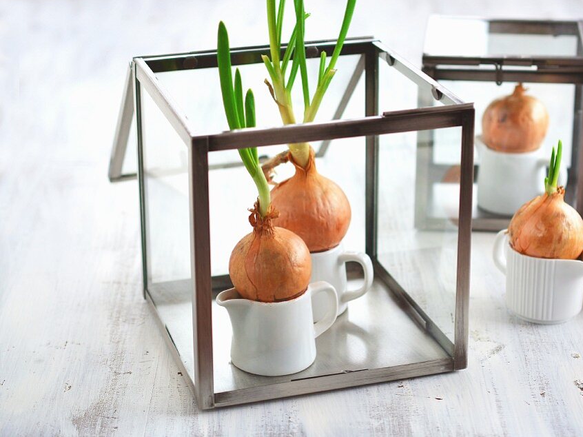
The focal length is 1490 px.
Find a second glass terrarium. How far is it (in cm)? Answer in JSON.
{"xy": [502, 76], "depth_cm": 131.4}
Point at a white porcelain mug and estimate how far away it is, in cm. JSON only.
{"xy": [277, 331], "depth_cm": 107.9}
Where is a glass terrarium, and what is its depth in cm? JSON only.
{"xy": [349, 157], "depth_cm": 119.6}
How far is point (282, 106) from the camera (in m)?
1.105
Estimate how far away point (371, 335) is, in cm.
115.8
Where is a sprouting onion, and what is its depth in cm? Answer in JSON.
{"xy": [267, 242], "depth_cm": 105.7}
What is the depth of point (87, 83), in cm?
173.9
